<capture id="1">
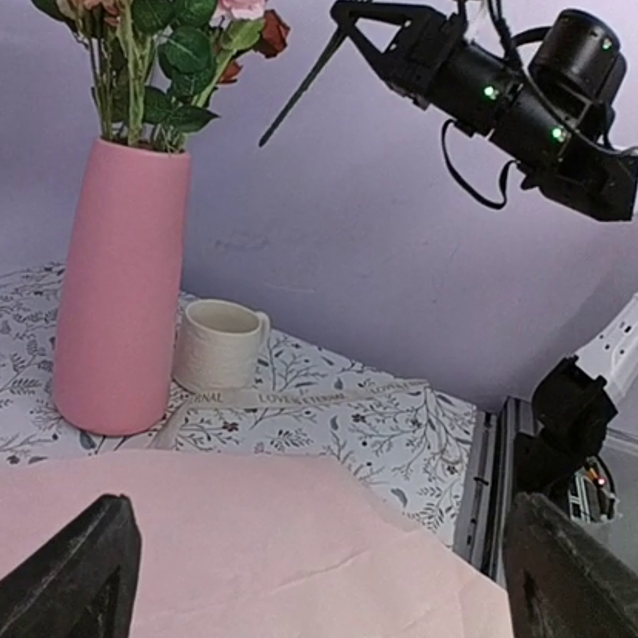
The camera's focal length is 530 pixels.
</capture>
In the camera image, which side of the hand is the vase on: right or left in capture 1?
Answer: Left
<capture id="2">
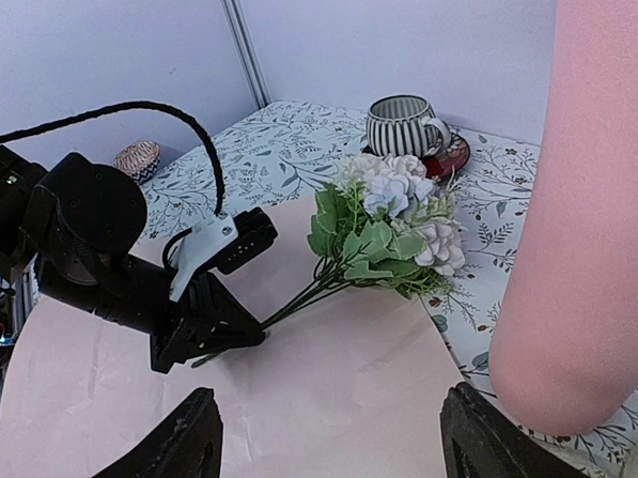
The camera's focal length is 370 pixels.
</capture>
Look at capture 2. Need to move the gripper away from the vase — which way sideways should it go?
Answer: Left
